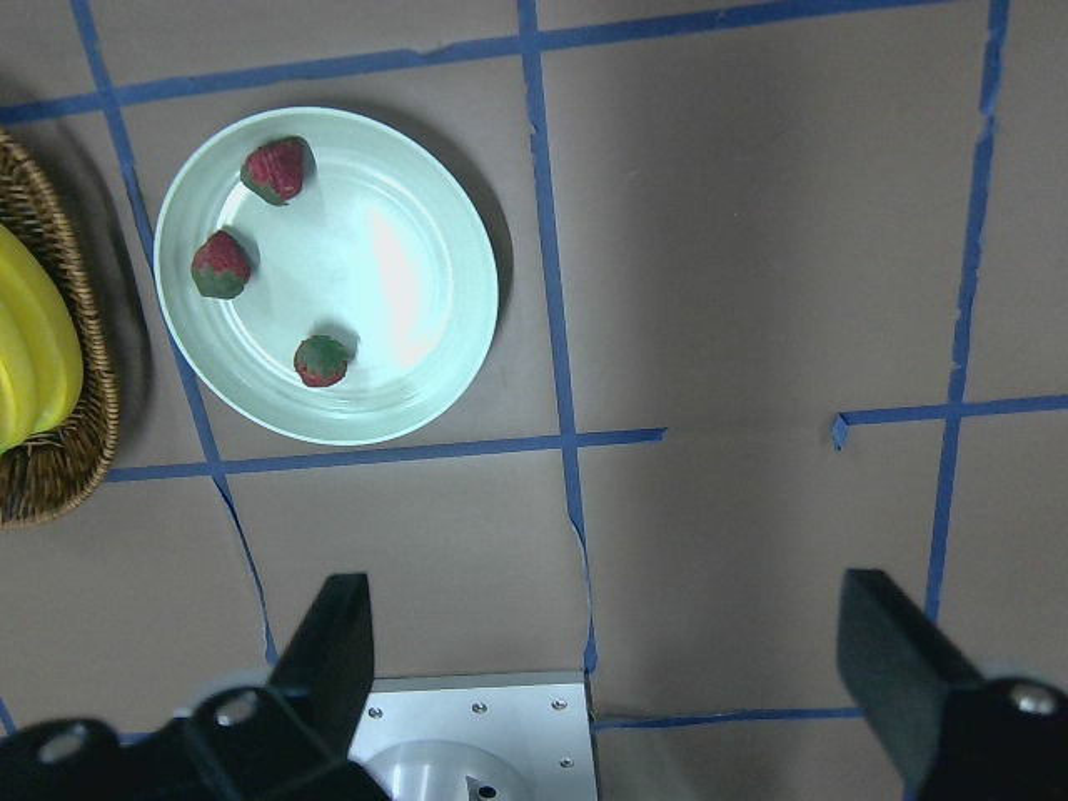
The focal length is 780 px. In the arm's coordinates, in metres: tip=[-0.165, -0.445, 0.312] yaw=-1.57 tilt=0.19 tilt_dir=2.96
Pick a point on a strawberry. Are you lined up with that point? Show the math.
Strawberry: at (272, 171)
Spot straight below the gripper: (595, 253)
Gap right in the picture ≈ -0.170 m
Gap up in the picture ≈ 0.054 m
Picture right, in the arm's axes = (cos(yaw), sin(yaw)) = (cos(-1.57), sin(-1.57)) = (0.001, -1.000)
Picture up, in the arm's axes = (-sin(yaw), cos(yaw)) = (1.000, 0.001)
Move = gap right · picture right + gap up · picture up = -0.170 · (0.001, -1.000) + 0.054 · (1.000, 0.001) = (0.054, 0.170) m
Goal = tip + move = (-0.165, -0.445) + (0.054, 0.170) = (-0.111, -0.275) m
Distance to move = √(0.054² + 0.170²) = 0.178 m
Lined up (within 0.02 m)? 0.178 ≥ 0.02, so no
